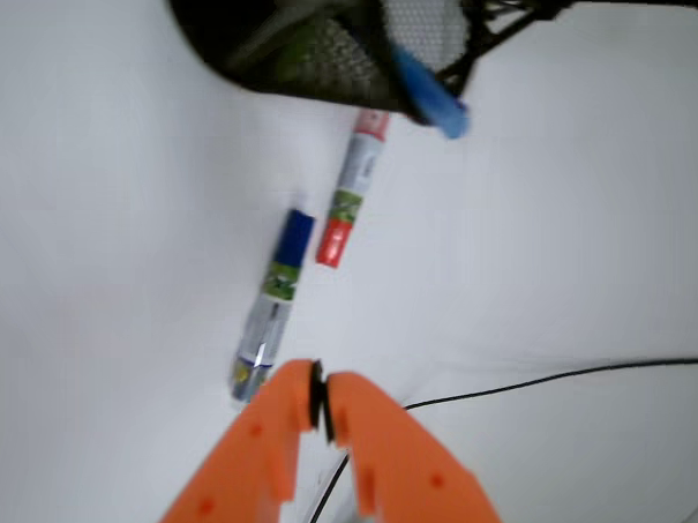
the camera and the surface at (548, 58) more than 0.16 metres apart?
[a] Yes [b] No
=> [a] Yes
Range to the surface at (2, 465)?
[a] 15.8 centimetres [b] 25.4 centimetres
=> [a] 15.8 centimetres
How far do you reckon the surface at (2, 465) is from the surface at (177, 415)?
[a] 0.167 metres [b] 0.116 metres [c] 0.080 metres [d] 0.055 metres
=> [c] 0.080 metres
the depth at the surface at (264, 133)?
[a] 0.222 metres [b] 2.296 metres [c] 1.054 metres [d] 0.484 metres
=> [a] 0.222 metres
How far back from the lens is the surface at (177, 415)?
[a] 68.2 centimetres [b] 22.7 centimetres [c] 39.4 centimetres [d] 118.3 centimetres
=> [b] 22.7 centimetres
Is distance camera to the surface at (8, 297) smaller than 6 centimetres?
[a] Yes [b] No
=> [b] No
